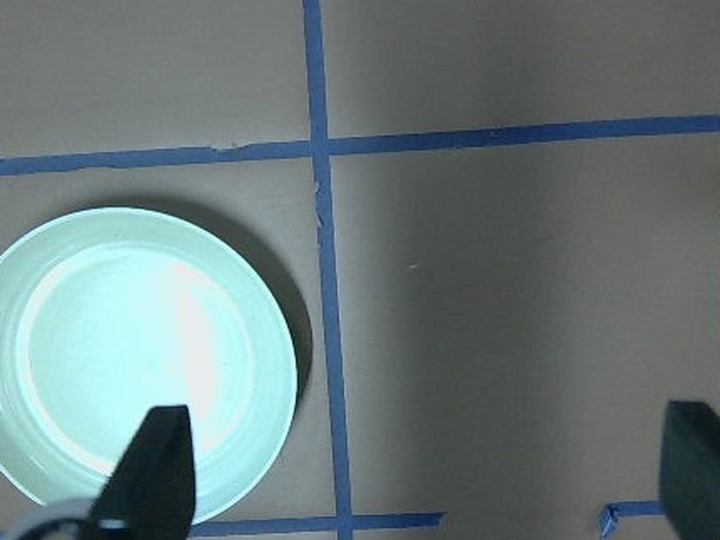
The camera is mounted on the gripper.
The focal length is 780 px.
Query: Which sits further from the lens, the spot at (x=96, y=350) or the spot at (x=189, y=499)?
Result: spot at (x=96, y=350)
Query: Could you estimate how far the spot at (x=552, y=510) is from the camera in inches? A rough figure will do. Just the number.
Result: 19
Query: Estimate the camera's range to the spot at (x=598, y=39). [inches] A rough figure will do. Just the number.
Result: 17
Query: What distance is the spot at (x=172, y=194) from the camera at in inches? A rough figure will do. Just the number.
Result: 18
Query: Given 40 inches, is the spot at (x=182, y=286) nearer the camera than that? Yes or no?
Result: yes
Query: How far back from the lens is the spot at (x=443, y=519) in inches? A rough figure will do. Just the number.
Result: 19
